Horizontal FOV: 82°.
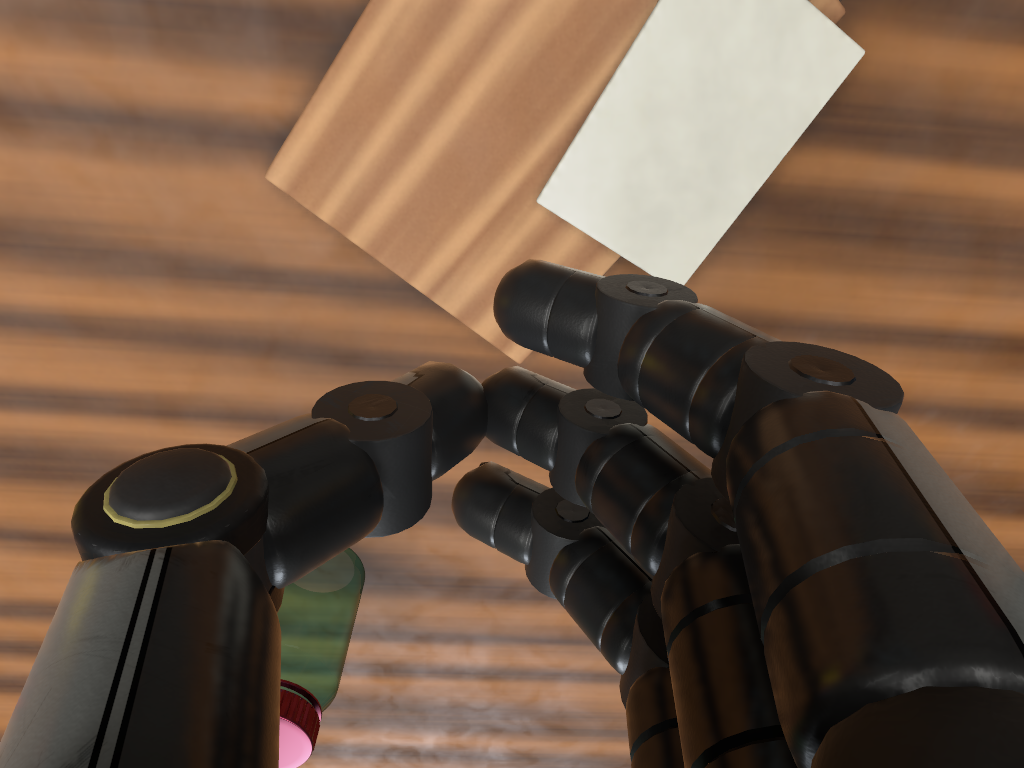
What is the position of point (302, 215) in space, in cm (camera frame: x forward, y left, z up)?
(29.5, 10.5, 8.5)

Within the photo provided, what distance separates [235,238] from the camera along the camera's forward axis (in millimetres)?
299

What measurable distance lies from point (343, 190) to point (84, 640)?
24.6 centimetres

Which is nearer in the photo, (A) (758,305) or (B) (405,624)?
(A) (758,305)

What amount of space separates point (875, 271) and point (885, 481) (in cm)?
30.6

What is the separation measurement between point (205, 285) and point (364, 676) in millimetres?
329

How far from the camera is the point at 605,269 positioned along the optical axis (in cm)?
30.5

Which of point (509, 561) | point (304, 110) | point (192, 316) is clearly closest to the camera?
point (304, 110)

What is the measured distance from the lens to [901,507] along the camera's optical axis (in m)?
0.061

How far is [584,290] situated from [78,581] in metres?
0.100

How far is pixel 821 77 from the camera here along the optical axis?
0.262m

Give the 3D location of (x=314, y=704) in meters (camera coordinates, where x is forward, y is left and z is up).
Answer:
(0.317, 0.106, -0.173)

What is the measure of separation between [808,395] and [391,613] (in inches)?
16.17

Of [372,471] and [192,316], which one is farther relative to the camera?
[192,316]

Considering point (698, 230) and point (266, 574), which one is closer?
point (266, 574)

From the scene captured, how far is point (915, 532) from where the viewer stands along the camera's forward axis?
0.188ft

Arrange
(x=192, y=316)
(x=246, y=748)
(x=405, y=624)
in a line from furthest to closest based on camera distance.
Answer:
(x=405, y=624), (x=192, y=316), (x=246, y=748)

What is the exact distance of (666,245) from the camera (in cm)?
29.6

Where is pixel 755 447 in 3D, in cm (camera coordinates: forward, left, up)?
(8.1, -3.4, -0.9)

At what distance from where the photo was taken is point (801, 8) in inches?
9.80

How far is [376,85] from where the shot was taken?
261 millimetres

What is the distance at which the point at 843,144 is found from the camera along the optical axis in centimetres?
28.6

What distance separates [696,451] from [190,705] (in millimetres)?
341
